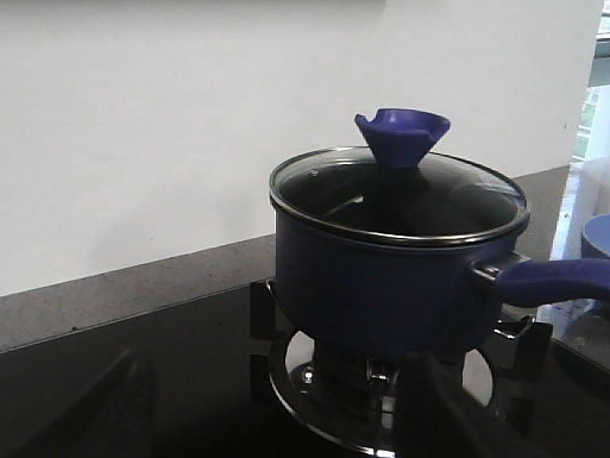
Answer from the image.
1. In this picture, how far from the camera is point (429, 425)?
Point (429, 425) sits about 9.8 cm away.
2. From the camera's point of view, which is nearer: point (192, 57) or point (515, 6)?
That would be point (192, 57).
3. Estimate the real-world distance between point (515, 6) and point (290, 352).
roughly 56.3 cm
